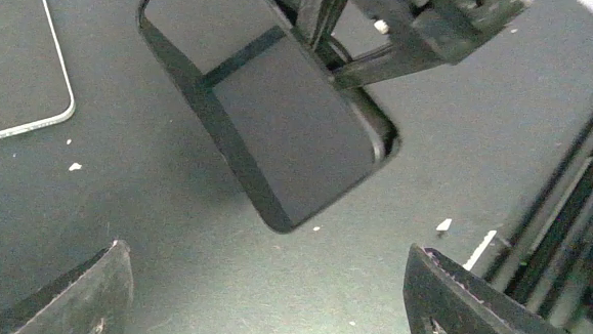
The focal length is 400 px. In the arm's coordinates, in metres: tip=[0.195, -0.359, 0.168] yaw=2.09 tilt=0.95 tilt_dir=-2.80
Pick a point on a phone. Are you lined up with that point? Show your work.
Phone: at (4, 82)
Going straight down, the gripper lands at: (206, 310)
Error right in the image ≈ -0.141 m
Error up in the image ≈ 0.131 m
Image right, in the arm's axes = (cos(yaw), sin(yaw)) = (cos(2.09), sin(2.09)) = (-0.496, 0.868)
Image up, in the arm's axes = (-sin(yaw), cos(yaw)) = (-0.868, -0.496)
Move = error right × image right + error up × image up = -0.141 × (-0.496, 0.868) + 0.131 × (-0.868, -0.496) = (-0.044, -0.187) m
Target = tip + move = (0.195, -0.359) + (-0.044, -0.187) = (0.151, -0.546) m
Distance to move = √((-0.044)² + (-0.187)²) = 0.192 m
Lined up (within 0.02 m)? 0.192 ≥ 0.02, so no
